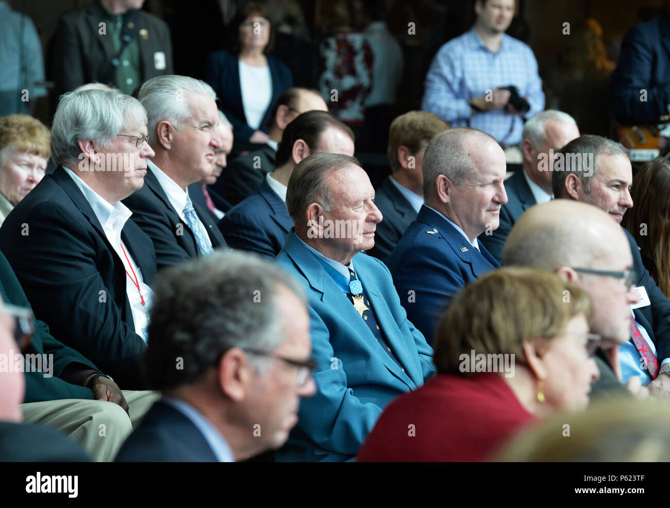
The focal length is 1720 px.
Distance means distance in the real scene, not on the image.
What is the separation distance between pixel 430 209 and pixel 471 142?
0.36 metres

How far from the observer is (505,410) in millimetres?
3502

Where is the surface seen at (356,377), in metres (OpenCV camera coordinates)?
(0.07, 0.41, 5.66)

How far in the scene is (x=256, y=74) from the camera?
40.5 feet

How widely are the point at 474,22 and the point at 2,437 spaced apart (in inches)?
496

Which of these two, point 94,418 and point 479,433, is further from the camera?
point 94,418

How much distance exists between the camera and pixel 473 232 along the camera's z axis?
7.34m

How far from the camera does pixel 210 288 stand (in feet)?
10.1

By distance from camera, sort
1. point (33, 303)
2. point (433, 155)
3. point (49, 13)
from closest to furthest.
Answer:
point (33, 303) → point (433, 155) → point (49, 13)

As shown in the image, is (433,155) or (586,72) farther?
(586,72)

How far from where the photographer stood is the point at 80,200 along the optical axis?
620cm

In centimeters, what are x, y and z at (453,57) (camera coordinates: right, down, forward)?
(83, -138, 1204)

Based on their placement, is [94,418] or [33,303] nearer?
[94,418]

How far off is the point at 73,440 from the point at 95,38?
6.38 metres

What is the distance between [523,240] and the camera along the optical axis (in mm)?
4809

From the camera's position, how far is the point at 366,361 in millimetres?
5664

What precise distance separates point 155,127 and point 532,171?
3016 millimetres

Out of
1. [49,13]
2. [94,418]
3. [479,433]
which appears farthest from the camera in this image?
[49,13]

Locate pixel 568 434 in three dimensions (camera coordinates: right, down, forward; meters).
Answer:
(0.32, 0.25, 2.35)

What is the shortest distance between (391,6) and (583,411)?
12.6 meters

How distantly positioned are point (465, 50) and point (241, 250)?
4591 millimetres

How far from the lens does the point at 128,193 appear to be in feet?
21.1
